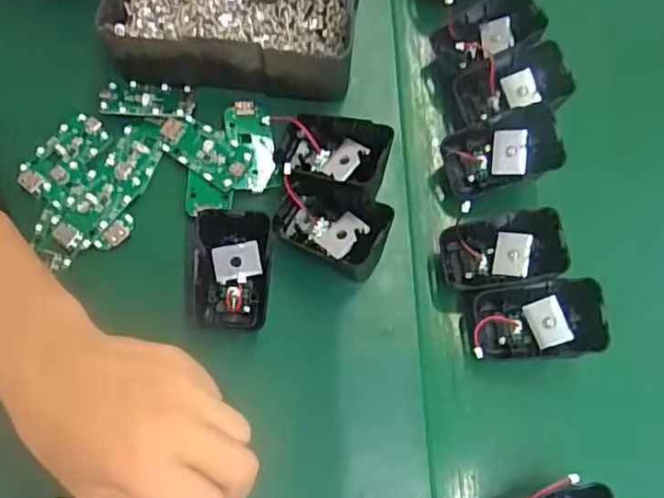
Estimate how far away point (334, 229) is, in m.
0.34
